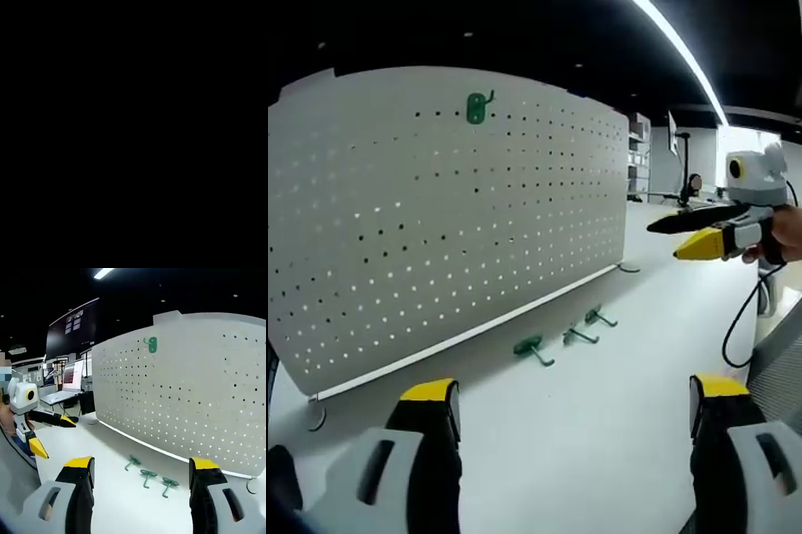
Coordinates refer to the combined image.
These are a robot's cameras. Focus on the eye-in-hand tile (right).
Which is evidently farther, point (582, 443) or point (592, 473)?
point (582, 443)

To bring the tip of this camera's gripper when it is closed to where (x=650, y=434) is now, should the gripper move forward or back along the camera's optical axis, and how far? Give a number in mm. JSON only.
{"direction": "forward", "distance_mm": 42}

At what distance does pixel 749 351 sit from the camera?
0.222 m

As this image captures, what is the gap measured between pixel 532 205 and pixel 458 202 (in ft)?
0.389

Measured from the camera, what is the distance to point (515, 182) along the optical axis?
12.68 inches

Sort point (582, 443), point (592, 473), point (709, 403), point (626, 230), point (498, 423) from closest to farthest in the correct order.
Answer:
point (709, 403)
point (592, 473)
point (582, 443)
point (498, 423)
point (626, 230)

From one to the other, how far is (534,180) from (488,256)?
0.133 metres

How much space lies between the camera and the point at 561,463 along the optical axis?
0.153m

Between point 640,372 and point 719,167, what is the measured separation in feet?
18.461

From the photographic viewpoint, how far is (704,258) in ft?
0.553

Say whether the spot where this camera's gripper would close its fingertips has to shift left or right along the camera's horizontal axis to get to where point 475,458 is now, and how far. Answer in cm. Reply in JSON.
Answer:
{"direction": "left", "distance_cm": 8.2}

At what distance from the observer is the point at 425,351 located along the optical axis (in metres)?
0.305

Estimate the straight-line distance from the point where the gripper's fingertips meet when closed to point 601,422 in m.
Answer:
0.129

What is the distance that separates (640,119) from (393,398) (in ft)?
17.454

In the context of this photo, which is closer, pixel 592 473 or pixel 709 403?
pixel 709 403

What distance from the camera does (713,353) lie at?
0.791 feet

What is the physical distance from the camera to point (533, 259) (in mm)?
384

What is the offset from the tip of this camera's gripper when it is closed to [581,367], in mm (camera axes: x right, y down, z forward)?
(37, 71, 146)

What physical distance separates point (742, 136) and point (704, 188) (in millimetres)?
2281

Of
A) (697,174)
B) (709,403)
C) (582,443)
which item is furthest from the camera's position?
(697,174)

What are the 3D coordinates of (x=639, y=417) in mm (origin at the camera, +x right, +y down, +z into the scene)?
(99, 154, 186)

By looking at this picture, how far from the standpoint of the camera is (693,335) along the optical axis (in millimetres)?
287

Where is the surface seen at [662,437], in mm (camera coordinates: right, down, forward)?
(114, 165, 156)

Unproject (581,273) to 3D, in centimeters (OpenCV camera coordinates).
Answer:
(9.4, 1.2, 47.4)

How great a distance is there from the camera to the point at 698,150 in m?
3.878

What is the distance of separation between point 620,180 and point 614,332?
1.112 ft

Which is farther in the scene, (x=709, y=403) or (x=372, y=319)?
(x=372, y=319)
